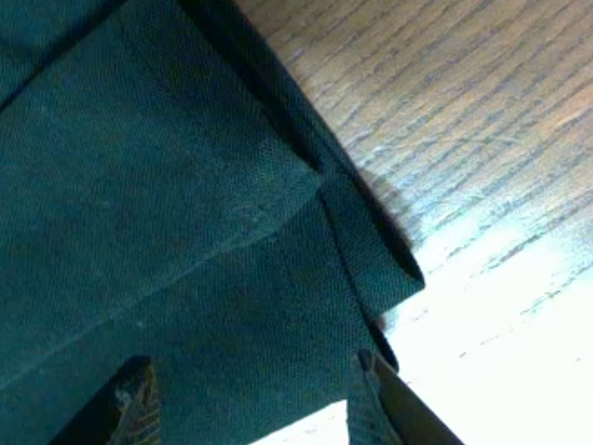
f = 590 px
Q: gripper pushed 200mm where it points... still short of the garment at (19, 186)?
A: Nope
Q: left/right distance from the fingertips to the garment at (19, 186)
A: Left 66mm
